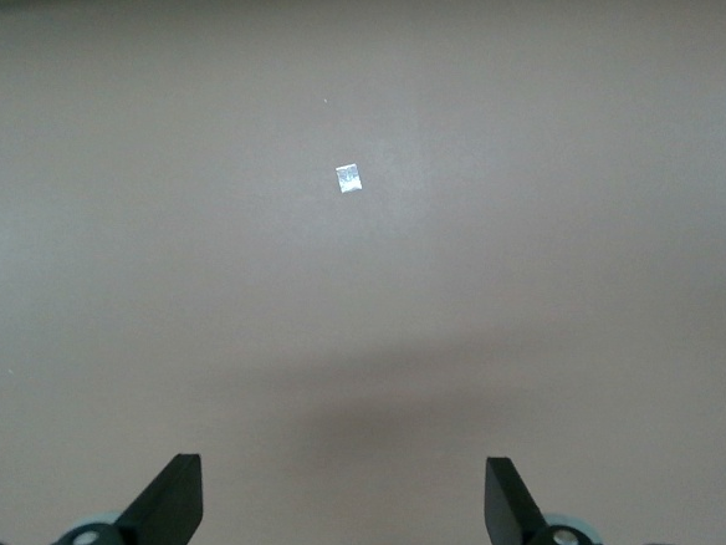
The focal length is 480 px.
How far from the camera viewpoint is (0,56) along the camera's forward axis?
57.7cm

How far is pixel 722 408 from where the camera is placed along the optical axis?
567 mm

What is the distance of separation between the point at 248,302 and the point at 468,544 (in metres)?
0.406

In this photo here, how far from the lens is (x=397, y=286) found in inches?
22.62

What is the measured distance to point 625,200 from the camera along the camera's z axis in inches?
21.94

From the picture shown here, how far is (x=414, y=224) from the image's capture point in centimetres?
56.9

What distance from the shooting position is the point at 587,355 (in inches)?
22.43

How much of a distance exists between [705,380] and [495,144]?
15.04 inches

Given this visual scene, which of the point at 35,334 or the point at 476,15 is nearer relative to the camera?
the point at 476,15

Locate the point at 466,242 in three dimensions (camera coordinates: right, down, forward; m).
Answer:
(0.123, -0.036, 0.568)

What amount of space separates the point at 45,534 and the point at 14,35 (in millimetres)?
609

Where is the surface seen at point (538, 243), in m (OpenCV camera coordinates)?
(0.208, -0.035, 0.564)

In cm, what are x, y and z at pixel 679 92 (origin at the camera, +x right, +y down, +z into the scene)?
(36.6, -20.8, 54.7)

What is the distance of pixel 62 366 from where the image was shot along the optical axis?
59.7cm

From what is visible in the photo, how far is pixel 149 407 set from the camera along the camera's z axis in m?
0.596

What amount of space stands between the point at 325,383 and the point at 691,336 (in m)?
0.446

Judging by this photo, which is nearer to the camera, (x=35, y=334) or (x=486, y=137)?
(x=486, y=137)

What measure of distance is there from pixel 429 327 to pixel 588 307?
19.2 centimetres

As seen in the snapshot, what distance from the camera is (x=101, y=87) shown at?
22.61 inches

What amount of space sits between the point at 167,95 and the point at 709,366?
0.723 metres
